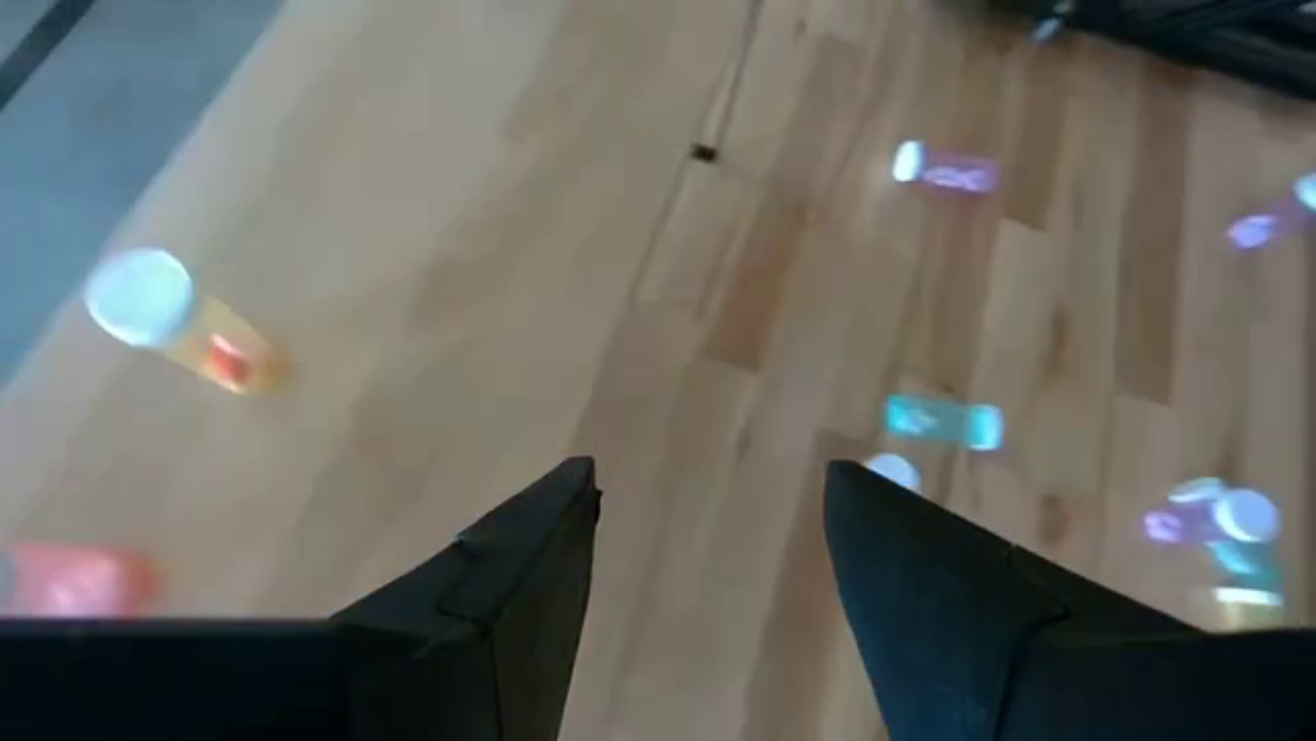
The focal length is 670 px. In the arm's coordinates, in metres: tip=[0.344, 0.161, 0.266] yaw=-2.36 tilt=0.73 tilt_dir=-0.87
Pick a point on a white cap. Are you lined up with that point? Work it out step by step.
White cap: pixel (138, 287)
Spot straight below the gripper: (649, 595)
Offset right in the image ~ -0.154 m
Offset up in the image ~ 0.070 m
Image right, in the arm's axes = (cos(yaw), sin(yaw)) = (cos(-2.36), sin(-2.36)) = (-0.710, -0.704)
Image up, in the arm's axes = (-sin(yaw), cos(yaw)) = (0.704, -0.710)
Move = offset right * image right + offset up * image up = -0.154 * (-0.710, -0.704) + 0.070 * (0.704, -0.710) = (0.159, 0.059) m
New position = tip + move = (0.344, 0.161) + (0.159, 0.059) = (0.503, 0.220) m
Length of the move = sqrt(0.159**2 + 0.059**2) = 0.170 m
Lined up (within 0.02 m)? 0.170 >= 0.02, so no
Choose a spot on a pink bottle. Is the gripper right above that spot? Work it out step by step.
Pink bottle: pixel (967, 173)
Spot straight below the gripper: (649, 595)
Offset right in the image ~ 0.224 m
Offset up in the image ~ 0.284 m
Image right, in the arm's axes = (cos(yaw), sin(yaw)) = (cos(-2.36), sin(-2.36)) = (-0.710, -0.704)
Image up, in the arm's axes = (-sin(yaw), cos(yaw)) = (0.704, -0.710)
Move = offset right * image right + offset up * image up = 0.224 * (-0.710, -0.704) + 0.284 * (0.704, -0.710) = (0.041, -0.359) m
New position = tip + move = (0.344, 0.161) + (0.041, -0.359) = (0.385, -0.198) m
Length of the move = sqrt(0.041**2 + (-0.359)**2) = 0.361 m
Lined up (within 0.02 m)? 0.361 >= 0.02, so no
